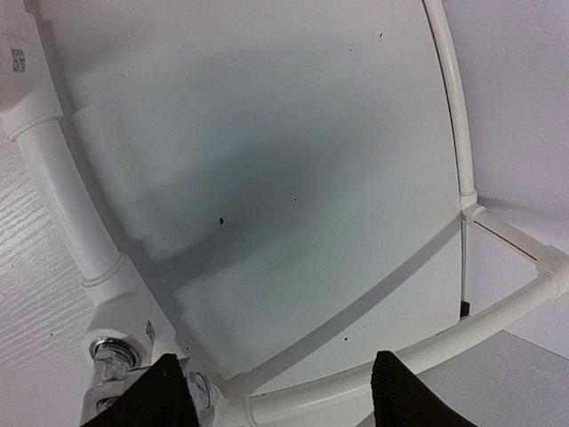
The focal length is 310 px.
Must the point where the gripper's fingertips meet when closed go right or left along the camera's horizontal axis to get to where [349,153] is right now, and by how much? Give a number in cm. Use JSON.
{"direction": "right", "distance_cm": 5.8}

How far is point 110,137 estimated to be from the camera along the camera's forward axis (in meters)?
0.157

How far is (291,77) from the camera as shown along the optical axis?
20.8 cm

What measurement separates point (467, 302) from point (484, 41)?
1.381ft

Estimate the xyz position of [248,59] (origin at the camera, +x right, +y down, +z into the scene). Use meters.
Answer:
(-0.020, -0.105, 0.189)

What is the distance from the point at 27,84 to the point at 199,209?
0.422ft

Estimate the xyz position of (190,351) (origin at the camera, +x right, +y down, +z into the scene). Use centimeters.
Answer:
(-6.6, 10.4, 21.0)

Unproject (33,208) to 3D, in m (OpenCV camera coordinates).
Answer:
(-0.143, -0.003, 0.140)

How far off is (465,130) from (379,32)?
179 millimetres

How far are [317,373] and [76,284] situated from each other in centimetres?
24.1

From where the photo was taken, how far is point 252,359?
0.790 feet

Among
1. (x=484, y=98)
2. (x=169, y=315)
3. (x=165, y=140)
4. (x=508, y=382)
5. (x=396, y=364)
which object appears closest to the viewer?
(x=396, y=364)

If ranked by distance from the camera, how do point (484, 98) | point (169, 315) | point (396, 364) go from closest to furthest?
point (396, 364) < point (169, 315) < point (484, 98)

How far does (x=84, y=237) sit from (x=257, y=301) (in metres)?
0.137

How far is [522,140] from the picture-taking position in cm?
28.4

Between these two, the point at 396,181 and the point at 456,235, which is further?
the point at 456,235

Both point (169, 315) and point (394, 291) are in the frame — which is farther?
point (394, 291)

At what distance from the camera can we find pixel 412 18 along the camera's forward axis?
262mm

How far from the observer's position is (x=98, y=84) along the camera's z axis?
0.146 meters

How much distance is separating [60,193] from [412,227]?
1.049 feet

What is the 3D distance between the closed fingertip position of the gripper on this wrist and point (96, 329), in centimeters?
9.5

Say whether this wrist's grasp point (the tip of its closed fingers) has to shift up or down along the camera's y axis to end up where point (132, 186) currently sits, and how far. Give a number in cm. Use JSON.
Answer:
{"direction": "up", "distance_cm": 6.8}

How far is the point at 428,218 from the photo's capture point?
32.8 cm

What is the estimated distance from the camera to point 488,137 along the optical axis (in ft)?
1.068

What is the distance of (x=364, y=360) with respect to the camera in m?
0.322

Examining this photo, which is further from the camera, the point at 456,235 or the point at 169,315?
the point at 456,235

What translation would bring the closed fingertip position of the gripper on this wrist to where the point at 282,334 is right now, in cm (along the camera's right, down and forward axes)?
(0.1, 5.3, 15.7)
